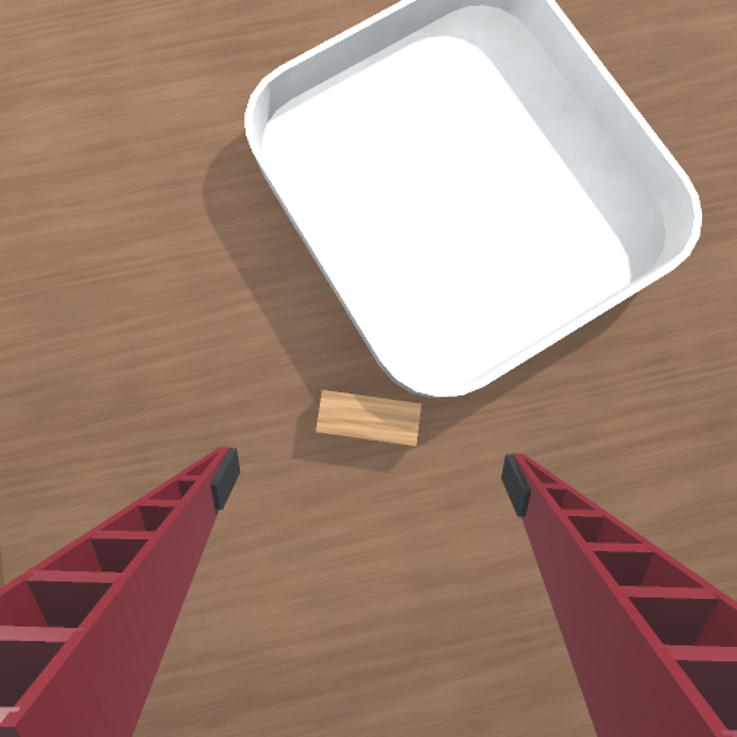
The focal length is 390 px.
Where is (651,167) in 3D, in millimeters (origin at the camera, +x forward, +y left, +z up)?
(238, -175, 125)

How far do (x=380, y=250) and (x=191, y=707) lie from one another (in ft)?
0.938

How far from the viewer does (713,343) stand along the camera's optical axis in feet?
0.798

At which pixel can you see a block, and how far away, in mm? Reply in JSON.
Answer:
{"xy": [368, 417], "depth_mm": 227}

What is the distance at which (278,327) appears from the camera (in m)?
0.244

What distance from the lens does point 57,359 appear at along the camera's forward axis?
0.795 feet

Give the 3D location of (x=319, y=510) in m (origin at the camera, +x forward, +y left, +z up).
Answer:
(0.234, 0.029, -0.084)

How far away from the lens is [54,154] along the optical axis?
0.837 feet

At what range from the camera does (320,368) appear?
0.793ft

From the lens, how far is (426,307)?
0.795 ft

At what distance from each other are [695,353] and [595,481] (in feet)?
0.335

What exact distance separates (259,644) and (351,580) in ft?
0.205

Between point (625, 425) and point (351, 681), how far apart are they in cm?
21.8

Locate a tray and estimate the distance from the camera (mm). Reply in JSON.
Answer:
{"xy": [470, 179], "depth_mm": 250}

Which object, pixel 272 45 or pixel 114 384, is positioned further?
pixel 272 45

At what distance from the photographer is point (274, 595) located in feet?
0.754

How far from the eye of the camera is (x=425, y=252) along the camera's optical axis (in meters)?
0.245

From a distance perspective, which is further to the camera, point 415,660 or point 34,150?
point 34,150
